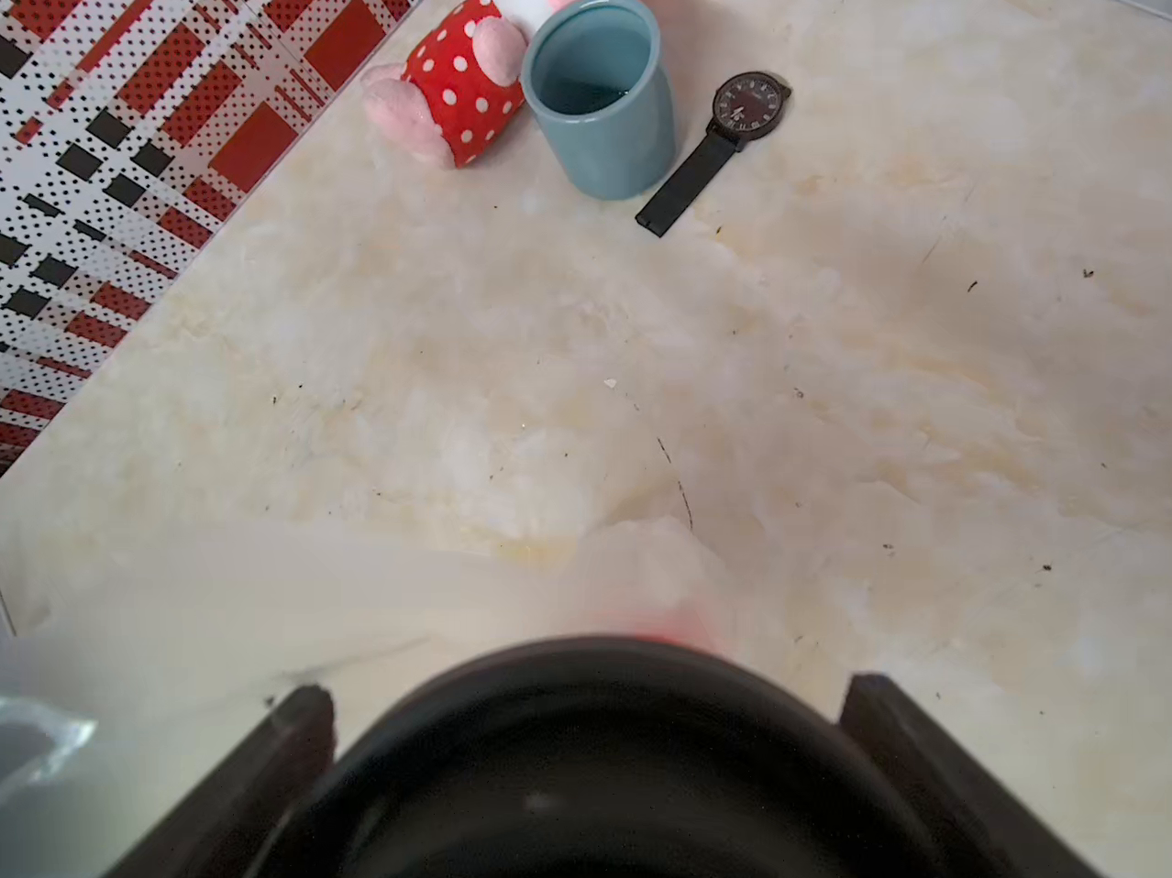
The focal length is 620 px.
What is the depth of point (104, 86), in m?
0.430
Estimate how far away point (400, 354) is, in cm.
39.3
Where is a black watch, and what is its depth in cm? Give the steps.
Pixel: (752, 95)
Opposite edges: (665, 233), (768, 74)
Span in pixels = √((768 − 665)² + (233 − 74)²) = 189 px
True span ≈ 10.8 cm
Distance = focal length × true span ÷ span in pixels = 620 × 10.8 ÷ 189 = 35.4 cm
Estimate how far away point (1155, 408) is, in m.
0.267
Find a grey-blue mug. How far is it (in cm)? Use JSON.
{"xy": [592, 65], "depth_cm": 35.4}
